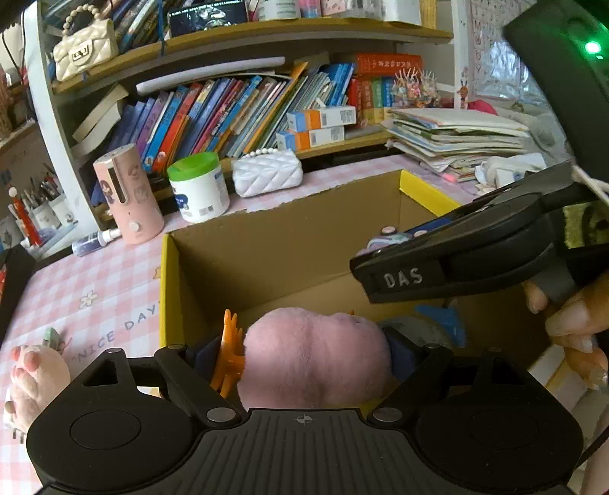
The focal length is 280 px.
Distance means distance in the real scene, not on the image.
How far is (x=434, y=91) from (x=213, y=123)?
1.936ft

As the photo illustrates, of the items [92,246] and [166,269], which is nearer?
[166,269]

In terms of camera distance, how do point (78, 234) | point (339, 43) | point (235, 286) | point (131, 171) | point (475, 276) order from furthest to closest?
point (339, 43), point (78, 234), point (131, 171), point (235, 286), point (475, 276)

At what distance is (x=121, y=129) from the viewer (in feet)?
1.488

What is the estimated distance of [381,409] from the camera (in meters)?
0.062

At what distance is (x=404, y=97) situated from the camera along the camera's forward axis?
23.53 inches

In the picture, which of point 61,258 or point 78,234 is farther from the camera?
point 78,234

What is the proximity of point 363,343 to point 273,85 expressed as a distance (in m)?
0.607

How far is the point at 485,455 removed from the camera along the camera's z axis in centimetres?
4.0

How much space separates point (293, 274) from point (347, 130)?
1.584 ft

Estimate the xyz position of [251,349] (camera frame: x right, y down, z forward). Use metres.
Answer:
(-0.022, 0.035, 0.111)

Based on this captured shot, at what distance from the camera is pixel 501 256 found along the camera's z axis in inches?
2.78

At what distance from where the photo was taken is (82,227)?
1.461 feet

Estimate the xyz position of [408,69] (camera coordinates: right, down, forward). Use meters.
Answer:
(0.284, -0.533, 0.613)

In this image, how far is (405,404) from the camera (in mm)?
63

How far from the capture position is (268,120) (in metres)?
0.567

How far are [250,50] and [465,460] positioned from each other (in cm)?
70.9

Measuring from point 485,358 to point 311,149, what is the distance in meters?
0.579

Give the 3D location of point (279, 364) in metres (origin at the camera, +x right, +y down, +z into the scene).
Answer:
(-0.010, 0.039, 0.106)

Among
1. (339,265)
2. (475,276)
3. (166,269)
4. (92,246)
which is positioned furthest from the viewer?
(92,246)

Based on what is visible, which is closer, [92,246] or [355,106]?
[92,246]

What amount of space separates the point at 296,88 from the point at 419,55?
17.31 inches

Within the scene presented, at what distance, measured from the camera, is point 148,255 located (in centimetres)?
41.4
